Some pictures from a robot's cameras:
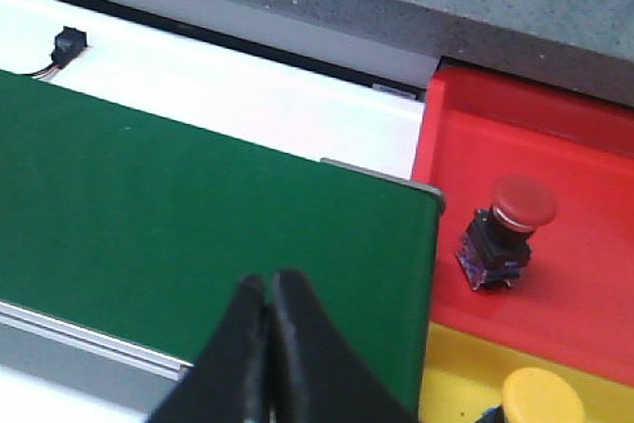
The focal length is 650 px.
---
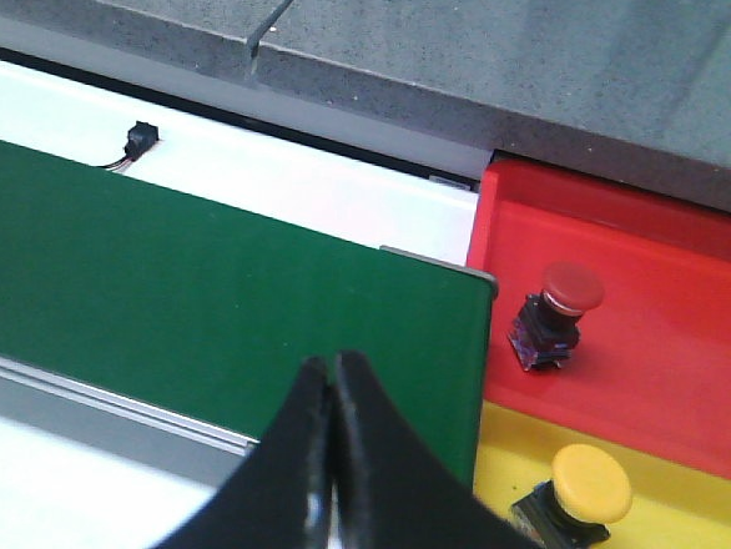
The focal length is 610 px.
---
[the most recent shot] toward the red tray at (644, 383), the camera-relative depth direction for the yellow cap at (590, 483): farther
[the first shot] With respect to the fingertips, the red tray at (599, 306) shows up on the right side of the frame.
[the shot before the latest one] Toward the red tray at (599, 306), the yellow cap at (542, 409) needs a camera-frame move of 9.4 cm right, 1.4 cm up and 13.4 cm forward.
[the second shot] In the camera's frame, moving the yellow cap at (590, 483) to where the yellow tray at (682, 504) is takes 8.6 cm right, 4.2 cm down and 7.2 cm forward.
